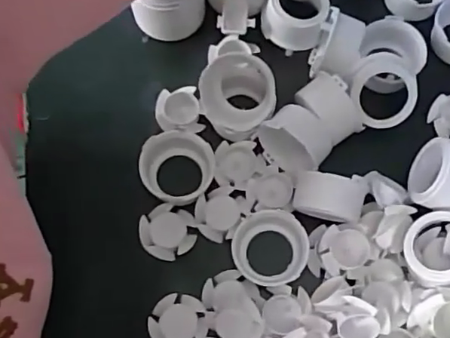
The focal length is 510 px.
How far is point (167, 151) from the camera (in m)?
0.367
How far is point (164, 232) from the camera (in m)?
0.372
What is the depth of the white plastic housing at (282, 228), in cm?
37.3
